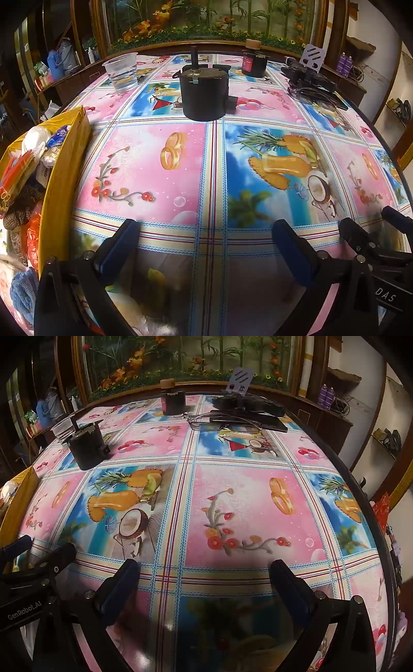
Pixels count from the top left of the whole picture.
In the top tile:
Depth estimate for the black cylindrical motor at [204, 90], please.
Close to 15.6 cm.

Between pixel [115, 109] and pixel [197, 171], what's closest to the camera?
Pixel [197, 171] is closer to the camera.

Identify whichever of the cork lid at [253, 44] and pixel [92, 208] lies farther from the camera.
The cork lid at [253, 44] is farther.

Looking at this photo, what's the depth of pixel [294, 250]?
Estimated at 7.2 cm.

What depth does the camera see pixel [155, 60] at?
The camera is 41.2 cm from pixel [155, 60].

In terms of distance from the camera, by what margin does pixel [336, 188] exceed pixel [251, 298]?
5.1 cm behind.

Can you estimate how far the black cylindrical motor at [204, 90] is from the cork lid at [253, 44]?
Straight line: 23.8 cm.

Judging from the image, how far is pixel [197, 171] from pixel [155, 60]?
Looks like 49.0 cm.

